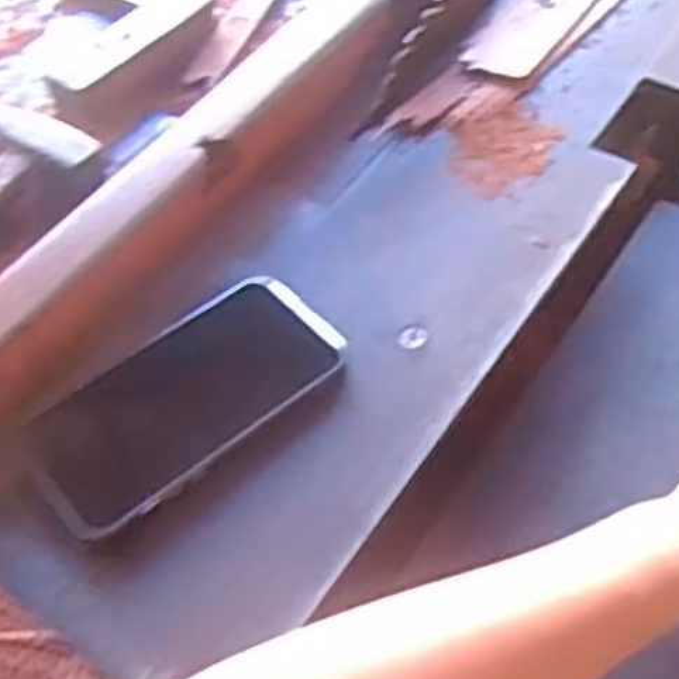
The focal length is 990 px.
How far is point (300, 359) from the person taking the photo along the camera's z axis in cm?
50.9

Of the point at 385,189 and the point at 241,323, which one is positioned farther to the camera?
the point at 385,189

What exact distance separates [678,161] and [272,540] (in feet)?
1.269

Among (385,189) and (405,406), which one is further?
(385,189)

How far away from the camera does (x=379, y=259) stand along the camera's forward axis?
0.563 metres

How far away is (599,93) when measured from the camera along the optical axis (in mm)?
640

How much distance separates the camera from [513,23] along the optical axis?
2.234 feet

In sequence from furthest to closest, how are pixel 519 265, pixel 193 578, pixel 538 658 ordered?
pixel 519 265
pixel 193 578
pixel 538 658

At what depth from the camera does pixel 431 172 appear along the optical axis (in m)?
0.605

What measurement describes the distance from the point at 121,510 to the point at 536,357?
251 mm

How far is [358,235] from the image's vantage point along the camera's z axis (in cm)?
57.6

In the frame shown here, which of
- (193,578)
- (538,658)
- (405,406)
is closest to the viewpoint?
(538,658)

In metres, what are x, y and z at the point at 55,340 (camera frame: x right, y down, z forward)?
(-0.148, 0.000, 0.507)

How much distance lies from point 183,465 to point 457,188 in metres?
0.243

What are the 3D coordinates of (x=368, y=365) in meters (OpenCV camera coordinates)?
(0.014, 0.013, 0.513)

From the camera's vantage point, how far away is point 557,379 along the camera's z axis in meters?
0.563

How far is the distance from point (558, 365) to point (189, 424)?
0.215m

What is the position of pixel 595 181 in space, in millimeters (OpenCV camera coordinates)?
(149, -94, 591)

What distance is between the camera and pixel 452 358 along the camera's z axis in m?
0.516

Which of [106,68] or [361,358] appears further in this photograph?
[106,68]

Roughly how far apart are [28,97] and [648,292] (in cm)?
42.1

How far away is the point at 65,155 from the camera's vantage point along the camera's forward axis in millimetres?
572

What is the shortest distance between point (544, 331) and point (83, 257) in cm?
26.5
